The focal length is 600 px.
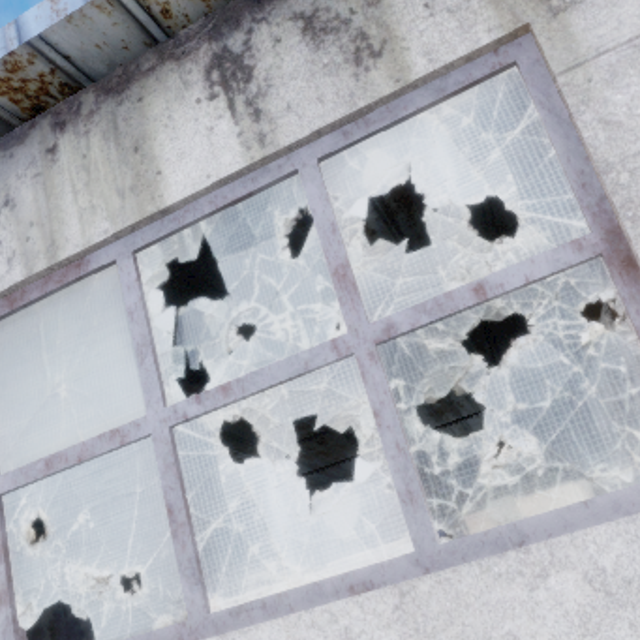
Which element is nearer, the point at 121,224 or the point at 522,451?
the point at 121,224

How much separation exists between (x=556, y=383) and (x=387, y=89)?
1413 centimetres

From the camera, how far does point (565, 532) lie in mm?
2130

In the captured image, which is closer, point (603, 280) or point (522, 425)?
point (603, 280)

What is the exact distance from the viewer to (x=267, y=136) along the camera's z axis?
10.3 ft

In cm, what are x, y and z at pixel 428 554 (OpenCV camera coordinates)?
(44, 95, 229)

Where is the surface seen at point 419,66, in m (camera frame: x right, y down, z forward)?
(0.47, -1.14, 2.93)

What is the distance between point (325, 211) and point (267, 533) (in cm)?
1830

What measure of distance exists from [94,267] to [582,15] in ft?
8.67

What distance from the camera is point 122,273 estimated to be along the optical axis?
3325mm

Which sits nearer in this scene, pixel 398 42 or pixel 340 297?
pixel 340 297

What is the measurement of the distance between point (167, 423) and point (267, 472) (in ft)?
46.1

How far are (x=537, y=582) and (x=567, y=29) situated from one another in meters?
2.30

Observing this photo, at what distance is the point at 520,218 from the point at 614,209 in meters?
5.30

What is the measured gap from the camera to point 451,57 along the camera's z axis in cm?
288

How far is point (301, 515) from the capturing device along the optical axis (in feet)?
63.1

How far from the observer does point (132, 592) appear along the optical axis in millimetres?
19834

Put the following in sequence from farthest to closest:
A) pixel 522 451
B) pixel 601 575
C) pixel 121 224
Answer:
1. pixel 522 451
2. pixel 121 224
3. pixel 601 575

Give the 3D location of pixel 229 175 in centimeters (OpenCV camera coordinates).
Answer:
(-44, -70, 318)

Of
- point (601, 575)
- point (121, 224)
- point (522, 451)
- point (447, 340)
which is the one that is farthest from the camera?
point (522, 451)

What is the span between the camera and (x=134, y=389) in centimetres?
908

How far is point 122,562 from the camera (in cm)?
2010

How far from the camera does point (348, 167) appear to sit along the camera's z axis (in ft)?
17.5
